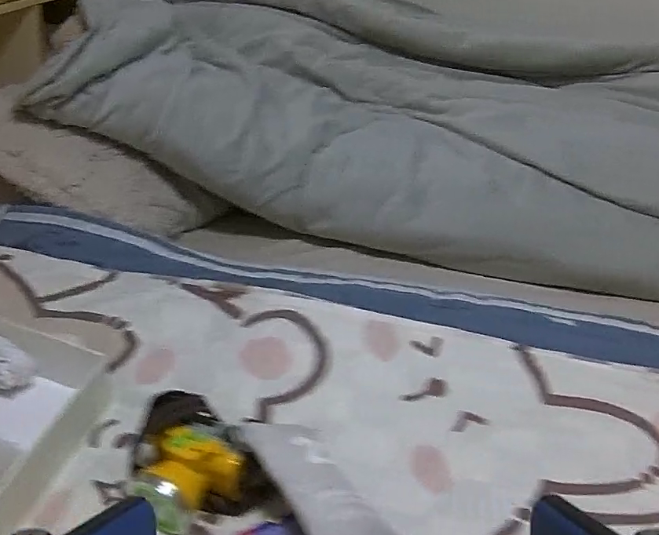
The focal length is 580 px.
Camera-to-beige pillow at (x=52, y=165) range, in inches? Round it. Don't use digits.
Twenty-six inches
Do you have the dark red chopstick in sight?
No
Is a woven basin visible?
No
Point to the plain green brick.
Not found
